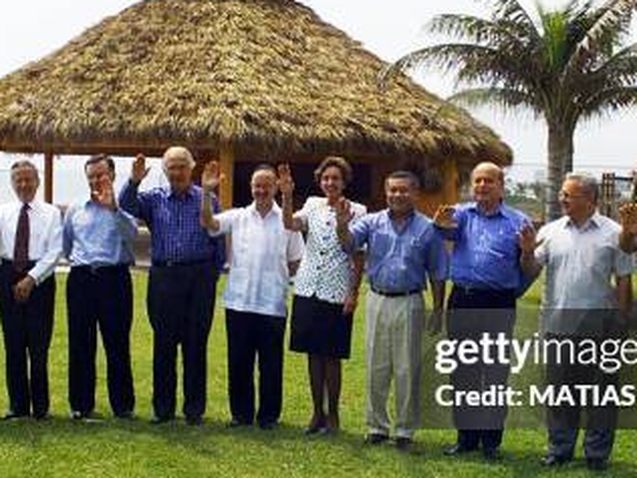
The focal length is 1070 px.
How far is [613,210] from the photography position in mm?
22416

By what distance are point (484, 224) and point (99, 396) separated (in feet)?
10.3

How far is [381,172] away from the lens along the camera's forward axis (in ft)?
66.8

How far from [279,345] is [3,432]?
166 centimetres

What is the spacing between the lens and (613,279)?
574 centimetres

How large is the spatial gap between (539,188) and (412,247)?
1955 cm

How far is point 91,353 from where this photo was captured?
6.49 metres

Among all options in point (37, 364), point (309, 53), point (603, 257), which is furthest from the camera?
point (309, 53)

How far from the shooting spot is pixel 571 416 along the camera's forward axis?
571cm

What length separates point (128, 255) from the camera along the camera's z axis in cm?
653

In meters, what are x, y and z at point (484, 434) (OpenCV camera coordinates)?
(0.91, 1.06, 5.88)

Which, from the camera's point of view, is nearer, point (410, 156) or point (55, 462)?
point (55, 462)

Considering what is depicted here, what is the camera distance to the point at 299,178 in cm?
2180

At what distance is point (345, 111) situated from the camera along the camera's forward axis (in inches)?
641

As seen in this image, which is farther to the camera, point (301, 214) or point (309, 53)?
point (309, 53)

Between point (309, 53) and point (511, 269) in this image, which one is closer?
point (511, 269)

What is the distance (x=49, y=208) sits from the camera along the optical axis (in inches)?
256

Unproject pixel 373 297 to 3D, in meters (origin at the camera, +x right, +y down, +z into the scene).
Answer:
(0.31, 0.32, 5.98)

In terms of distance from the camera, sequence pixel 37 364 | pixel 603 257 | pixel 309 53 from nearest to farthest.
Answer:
pixel 603 257 → pixel 37 364 → pixel 309 53

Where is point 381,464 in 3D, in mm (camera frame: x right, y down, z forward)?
(334, 1189, 5677)

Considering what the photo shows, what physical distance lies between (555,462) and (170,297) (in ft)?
7.74

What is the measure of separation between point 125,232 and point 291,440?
1584 millimetres

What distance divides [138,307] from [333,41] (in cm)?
853
